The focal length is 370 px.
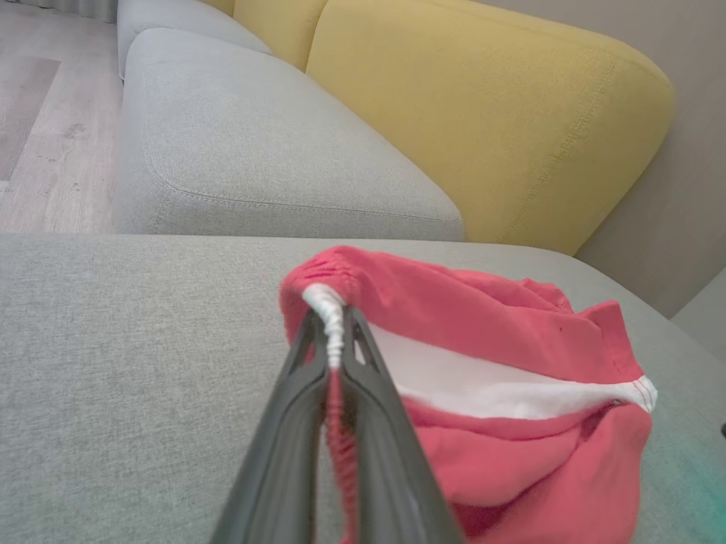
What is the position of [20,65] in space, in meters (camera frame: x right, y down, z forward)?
(-1.412, -0.864, 1.389)

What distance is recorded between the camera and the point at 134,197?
1.484ft

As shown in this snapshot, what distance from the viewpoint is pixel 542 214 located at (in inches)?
28.80

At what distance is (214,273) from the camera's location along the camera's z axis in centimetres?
26.8

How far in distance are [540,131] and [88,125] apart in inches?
53.42

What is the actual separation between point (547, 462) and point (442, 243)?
1.202 feet

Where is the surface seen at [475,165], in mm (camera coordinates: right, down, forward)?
(226, -217, 778)

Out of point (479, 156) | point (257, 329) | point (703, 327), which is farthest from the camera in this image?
point (703, 327)

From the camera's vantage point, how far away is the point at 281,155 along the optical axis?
21.76 inches

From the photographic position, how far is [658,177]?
2.637 feet

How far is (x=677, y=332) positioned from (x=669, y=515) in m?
0.375

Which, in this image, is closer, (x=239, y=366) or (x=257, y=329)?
(x=239, y=366)

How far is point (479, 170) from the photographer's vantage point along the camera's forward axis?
769mm

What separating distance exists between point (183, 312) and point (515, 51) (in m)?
0.780

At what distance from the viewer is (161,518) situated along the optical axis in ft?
0.440

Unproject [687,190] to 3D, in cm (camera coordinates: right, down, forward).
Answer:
(64.2, -16.1, 76.6)

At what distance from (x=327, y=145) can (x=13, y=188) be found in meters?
0.791

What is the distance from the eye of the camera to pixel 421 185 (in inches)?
27.86

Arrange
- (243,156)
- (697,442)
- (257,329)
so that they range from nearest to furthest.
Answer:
(257,329) → (697,442) → (243,156)

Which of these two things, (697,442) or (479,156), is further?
(479,156)

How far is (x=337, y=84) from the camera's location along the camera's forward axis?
48.16 inches

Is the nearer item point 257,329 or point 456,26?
point 257,329

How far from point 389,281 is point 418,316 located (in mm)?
21
